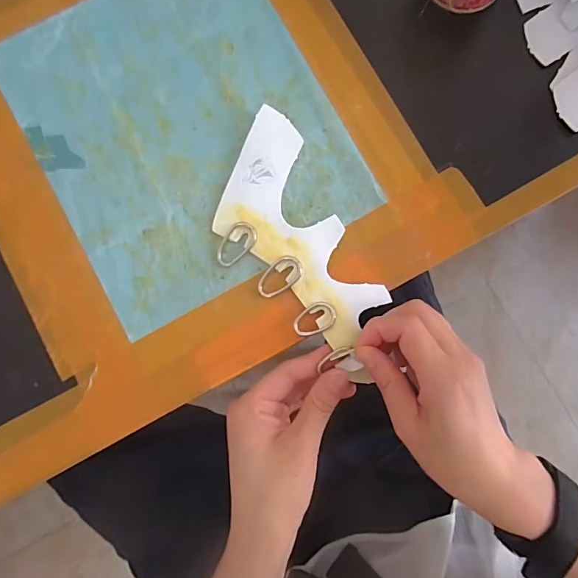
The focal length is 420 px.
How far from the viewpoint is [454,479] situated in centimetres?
25.0

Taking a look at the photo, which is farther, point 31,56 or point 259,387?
point 31,56

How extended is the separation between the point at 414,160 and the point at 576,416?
0.981 meters

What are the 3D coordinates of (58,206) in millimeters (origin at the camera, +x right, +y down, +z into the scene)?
(-162, -59, 301)

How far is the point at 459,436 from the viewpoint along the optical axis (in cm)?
23.7

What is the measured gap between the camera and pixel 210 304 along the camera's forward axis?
292 millimetres

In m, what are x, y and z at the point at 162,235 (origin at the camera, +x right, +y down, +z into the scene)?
(-0.088, -0.038, 0.297)

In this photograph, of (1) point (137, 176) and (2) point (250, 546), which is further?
(1) point (137, 176)

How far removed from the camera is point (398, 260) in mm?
287

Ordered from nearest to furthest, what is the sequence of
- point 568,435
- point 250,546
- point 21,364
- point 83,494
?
point 250,546 → point 21,364 → point 83,494 → point 568,435

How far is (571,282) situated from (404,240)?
0.946m

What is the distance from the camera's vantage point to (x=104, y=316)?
11.57 inches

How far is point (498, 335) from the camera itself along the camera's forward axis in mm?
986

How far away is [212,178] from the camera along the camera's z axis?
0.977 ft

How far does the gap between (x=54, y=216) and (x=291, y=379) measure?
201 mm

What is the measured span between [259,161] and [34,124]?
6.61 inches

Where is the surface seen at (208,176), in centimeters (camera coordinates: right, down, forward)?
(-5.7, -8.1, 29.8)

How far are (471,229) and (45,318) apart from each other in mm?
301

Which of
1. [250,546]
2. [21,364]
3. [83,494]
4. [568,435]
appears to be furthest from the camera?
[568,435]

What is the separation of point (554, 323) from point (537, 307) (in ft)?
0.192

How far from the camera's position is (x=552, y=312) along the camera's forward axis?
1.004 meters

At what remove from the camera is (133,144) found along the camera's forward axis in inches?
11.96

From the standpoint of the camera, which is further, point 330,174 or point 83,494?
point 83,494
